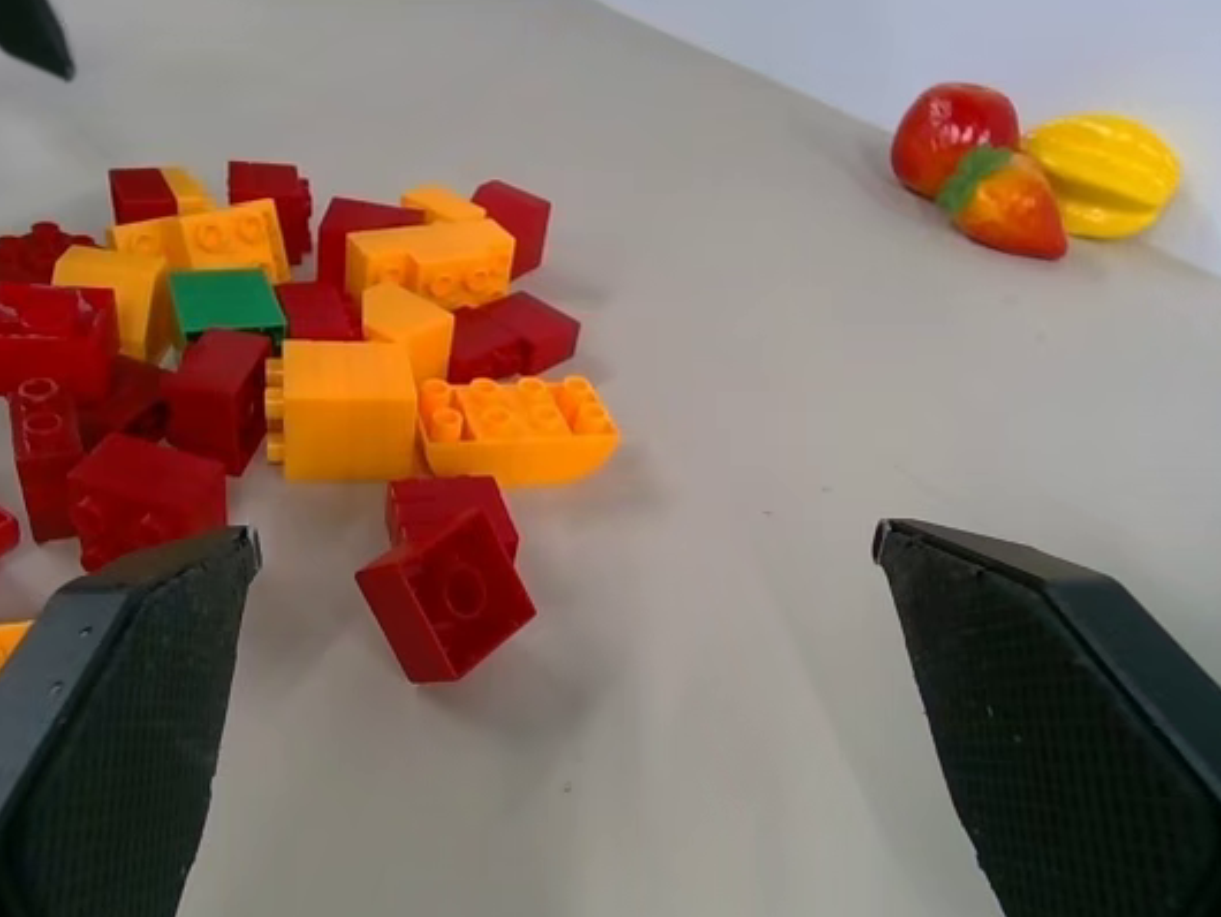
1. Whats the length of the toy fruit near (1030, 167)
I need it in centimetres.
About 7.9 cm.
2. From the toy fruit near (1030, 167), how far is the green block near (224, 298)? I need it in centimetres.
About 46.0 cm.
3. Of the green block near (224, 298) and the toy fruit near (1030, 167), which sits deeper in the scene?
The toy fruit.
